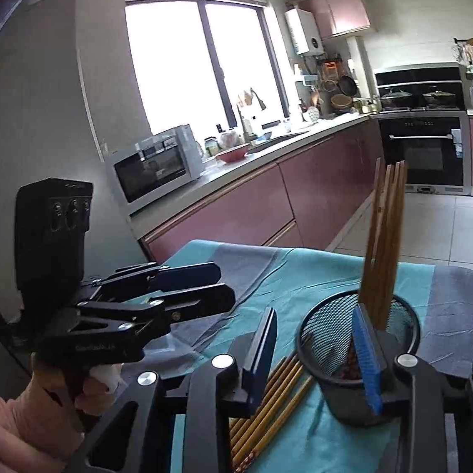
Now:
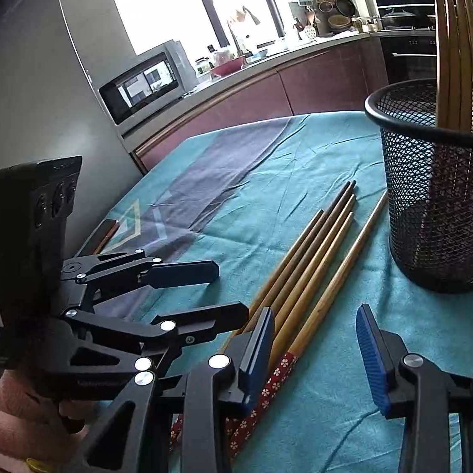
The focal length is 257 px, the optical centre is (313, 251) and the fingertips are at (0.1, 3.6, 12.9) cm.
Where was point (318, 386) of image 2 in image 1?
[270, 469]
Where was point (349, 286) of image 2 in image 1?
[295, 415]
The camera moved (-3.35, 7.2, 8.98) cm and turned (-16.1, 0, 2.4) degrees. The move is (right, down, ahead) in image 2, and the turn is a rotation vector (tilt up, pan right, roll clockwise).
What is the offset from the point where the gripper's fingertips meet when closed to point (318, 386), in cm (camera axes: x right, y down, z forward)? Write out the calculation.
In image 1: (270, 469)
Lens distortion: too large to triangulate
Depth by eye ≈ 11.7 cm
Right of the camera ≈ 0.3 cm
Down from the camera ≈ 6.9 cm
Offset = (right, down, depth) - fingertips = (0.3, 6.9, 11.7) - (0.1, 3.6, 12.9) = (0.2, 3.3, -1.2) cm
Would closing now pinch that exact spot? no
